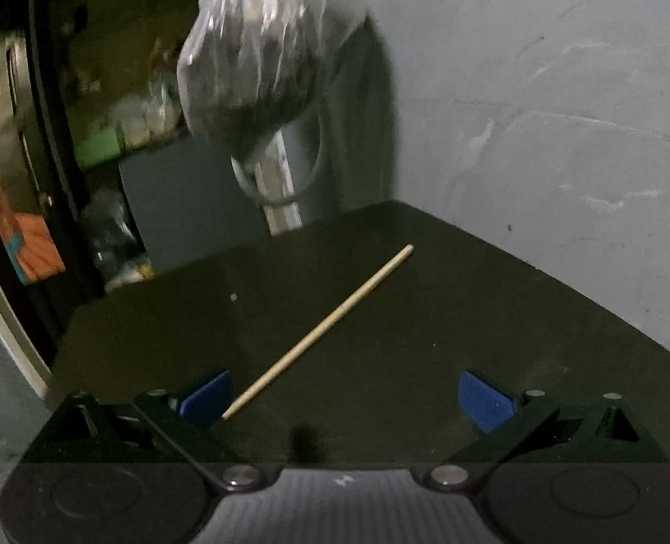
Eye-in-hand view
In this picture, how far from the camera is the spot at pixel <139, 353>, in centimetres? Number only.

28.8

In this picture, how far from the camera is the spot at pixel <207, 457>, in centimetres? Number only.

6.1

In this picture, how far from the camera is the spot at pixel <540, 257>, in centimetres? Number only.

29.4

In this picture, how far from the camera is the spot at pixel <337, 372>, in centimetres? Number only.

23.1

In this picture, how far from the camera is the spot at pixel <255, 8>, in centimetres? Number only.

30.1

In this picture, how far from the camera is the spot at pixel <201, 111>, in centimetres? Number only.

34.4

